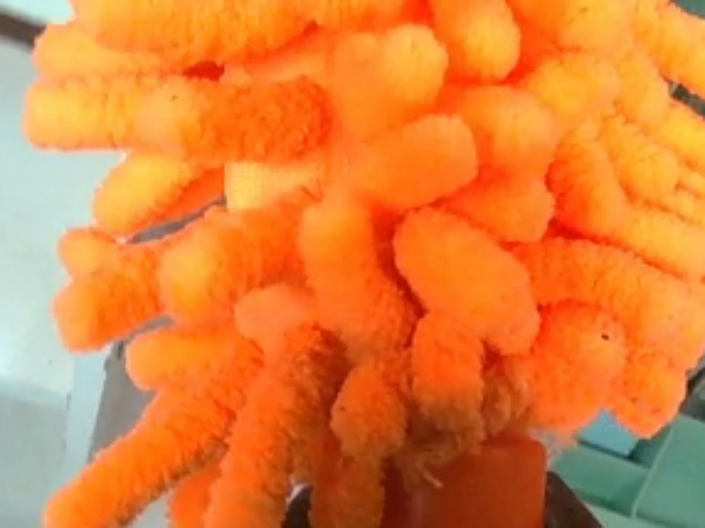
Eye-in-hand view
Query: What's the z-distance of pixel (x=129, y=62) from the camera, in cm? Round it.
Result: 11 cm
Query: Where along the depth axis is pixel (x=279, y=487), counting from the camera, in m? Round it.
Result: 0.10 m
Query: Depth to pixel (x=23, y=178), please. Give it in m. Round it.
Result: 0.39 m
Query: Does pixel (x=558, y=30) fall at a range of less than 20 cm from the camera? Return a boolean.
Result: true
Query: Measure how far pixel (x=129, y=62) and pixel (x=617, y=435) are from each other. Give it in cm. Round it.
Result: 59 cm
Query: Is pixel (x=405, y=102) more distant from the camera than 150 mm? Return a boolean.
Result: false
